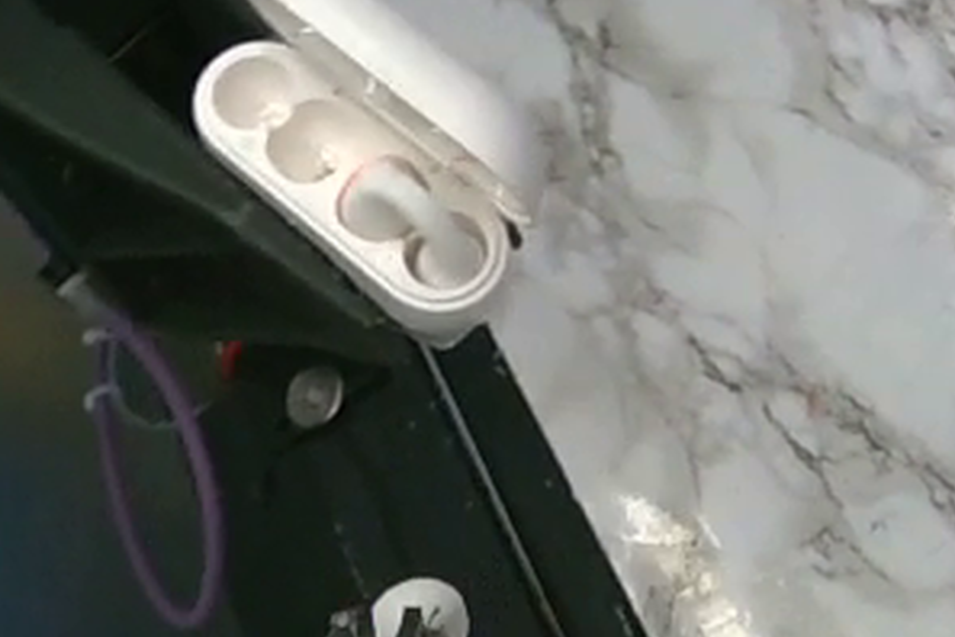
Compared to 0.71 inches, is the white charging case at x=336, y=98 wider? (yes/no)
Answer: yes
